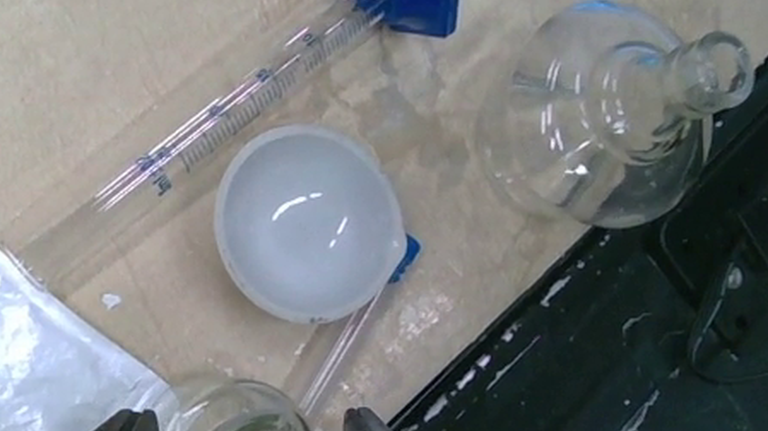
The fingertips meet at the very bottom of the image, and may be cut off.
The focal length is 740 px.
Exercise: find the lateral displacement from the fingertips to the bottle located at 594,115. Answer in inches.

4.2 in right

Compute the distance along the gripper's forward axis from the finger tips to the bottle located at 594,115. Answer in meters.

0.121 m

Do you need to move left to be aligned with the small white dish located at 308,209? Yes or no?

no

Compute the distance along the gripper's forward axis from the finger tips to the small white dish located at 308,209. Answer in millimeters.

110 mm

